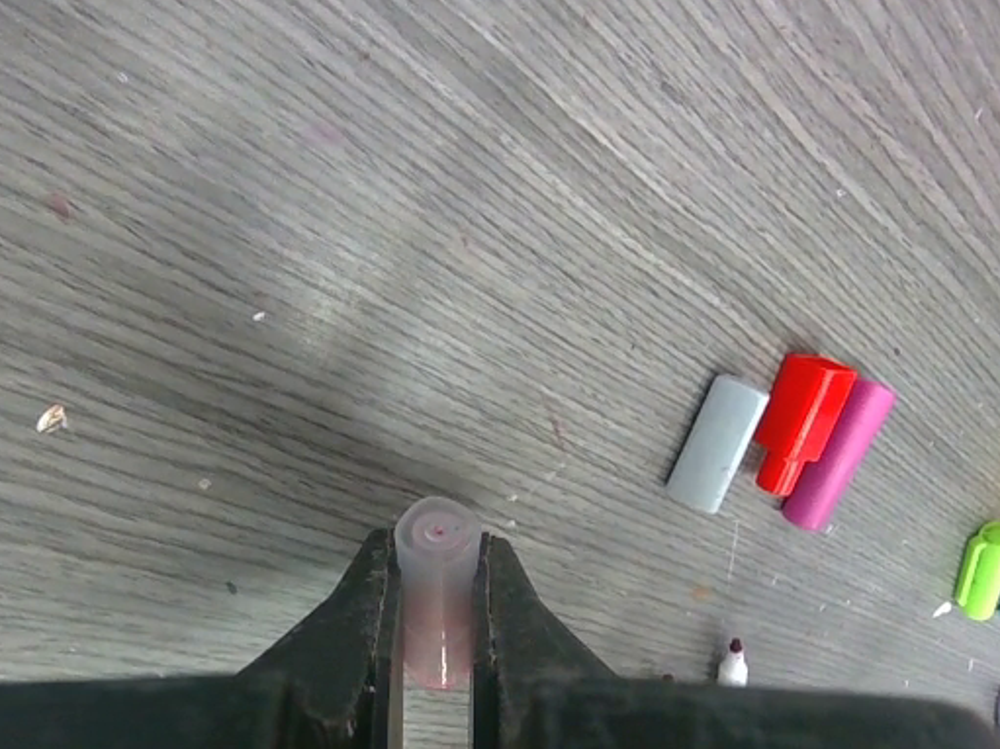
Operator: I'd like the distance from the camera to the red cap seen at 815,386. Give it in cm. Roughly is fine.
Robot: 18 cm
Operator: depth of the magenta cap seen at 826,478
Give it in cm. Roughly is fine.
Robot: 20 cm
Operator: the depth at the short grey pen cap seen at 719,440 in cm? Roughly is fine.
Robot: 17 cm
Operator: Looking at this picture, how long is the short grey pen cap seen at 719,440 in cm? Roughly is fine.
Robot: 3 cm
